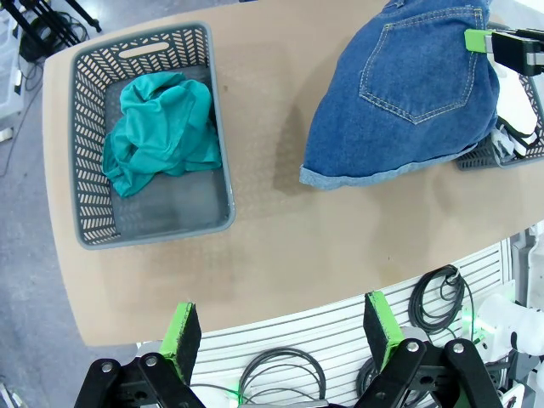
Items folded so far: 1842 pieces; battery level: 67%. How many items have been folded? 1842 pieces
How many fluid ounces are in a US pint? There are 16 US fluid ounces in a US pint.
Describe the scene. A robot workspace is seen from above, with a tan table holding a gray plastic basket that has a green cloth inside. A blue denim garment is held up by a green-tipped gripper on the right, near another dark basket. Two more black arms with green tips reach in from the bottom, near coiled black cables.
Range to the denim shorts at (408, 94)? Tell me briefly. Its depth is about 0.281 m.
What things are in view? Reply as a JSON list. ["table", "gray basket", "green cloth", "denim garment", "dark basket", "green-tipped grippers", "coiled black cables"]
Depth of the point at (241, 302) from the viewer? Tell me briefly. I'd say 0.498 m.
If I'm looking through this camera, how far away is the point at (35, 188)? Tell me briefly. I'd say 1.251 m.
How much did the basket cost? Can't tell from the photo.
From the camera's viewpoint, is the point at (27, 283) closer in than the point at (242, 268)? no
